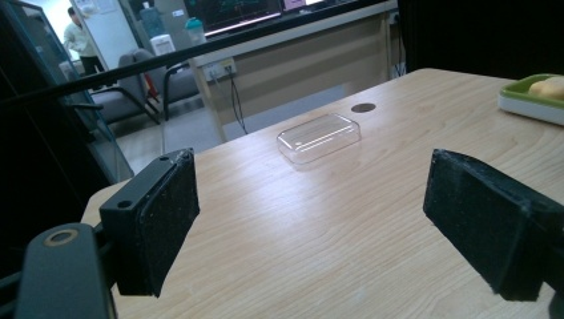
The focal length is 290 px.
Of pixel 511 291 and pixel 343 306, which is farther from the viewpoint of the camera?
pixel 343 306

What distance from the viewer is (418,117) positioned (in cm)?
50.9

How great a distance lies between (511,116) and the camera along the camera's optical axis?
0.440 meters

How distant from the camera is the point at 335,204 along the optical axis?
369 millimetres

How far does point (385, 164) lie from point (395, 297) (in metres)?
0.209

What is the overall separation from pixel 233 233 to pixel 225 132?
1.129 meters

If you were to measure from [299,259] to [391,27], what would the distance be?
1.505m

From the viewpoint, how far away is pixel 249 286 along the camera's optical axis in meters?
0.295

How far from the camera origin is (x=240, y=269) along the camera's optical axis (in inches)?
12.48

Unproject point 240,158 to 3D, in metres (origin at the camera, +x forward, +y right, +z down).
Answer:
(0.544, -0.079, -0.002)

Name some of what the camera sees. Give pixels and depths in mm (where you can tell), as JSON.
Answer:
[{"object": "clear plastic box", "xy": [319, 137]}, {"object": "dish", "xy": [526, 101], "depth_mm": 412}]

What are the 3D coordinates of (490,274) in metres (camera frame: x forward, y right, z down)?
(0.076, 0.055, 0.030)

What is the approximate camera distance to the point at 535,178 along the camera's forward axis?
322 millimetres

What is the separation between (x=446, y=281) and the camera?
0.247 metres

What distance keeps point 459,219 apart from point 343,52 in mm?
1505

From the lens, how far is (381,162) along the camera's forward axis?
16.55 inches

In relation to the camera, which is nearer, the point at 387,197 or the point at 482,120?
the point at 387,197
